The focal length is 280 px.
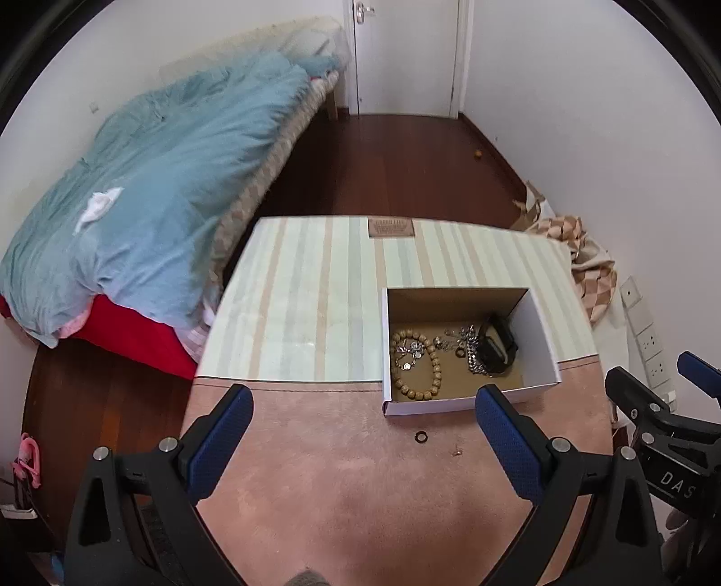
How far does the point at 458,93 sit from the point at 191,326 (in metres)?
2.475

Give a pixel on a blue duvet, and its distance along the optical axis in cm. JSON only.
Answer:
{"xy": [149, 180], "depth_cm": 32.1}

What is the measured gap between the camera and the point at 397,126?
1758 mm

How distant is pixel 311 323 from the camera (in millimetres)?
347

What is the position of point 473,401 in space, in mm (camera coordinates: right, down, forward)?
(104, 89, 233)

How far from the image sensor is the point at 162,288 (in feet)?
1.055

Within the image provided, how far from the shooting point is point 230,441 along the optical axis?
0.084 m

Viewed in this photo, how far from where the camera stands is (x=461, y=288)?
0.284 meters

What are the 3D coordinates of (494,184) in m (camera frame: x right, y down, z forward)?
(0.738, -0.678, 1.309)

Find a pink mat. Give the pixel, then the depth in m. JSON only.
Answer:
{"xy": [352, 496], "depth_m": 0.233}

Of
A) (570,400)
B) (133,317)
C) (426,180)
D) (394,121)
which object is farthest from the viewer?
(394,121)

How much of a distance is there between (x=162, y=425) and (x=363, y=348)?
31.36 inches

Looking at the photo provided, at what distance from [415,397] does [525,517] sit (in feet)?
0.669

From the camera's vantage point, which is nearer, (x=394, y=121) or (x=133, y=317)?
(x=133, y=317)

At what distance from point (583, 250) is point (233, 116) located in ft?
3.718

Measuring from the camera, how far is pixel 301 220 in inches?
18.08

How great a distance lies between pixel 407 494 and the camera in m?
0.232

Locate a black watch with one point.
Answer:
(498, 345)

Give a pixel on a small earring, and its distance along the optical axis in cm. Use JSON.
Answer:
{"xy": [458, 451], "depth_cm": 25.4}

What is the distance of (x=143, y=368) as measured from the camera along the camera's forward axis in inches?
29.82

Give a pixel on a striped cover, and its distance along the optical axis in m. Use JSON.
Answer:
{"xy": [307, 289], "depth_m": 0.377}

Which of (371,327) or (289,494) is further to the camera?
(371,327)

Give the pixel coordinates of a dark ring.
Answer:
(420, 436)
